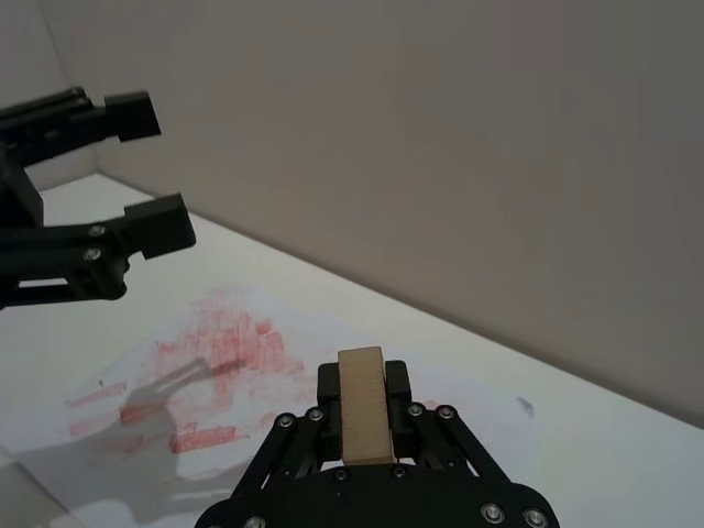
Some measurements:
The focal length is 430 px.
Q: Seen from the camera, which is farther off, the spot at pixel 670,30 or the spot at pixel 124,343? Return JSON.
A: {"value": "spot at pixel 124,343"}
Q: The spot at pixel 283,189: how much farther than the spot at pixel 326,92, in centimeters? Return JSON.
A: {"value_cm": 8.3}
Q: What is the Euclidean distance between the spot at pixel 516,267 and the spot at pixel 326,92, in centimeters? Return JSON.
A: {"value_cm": 19.6}
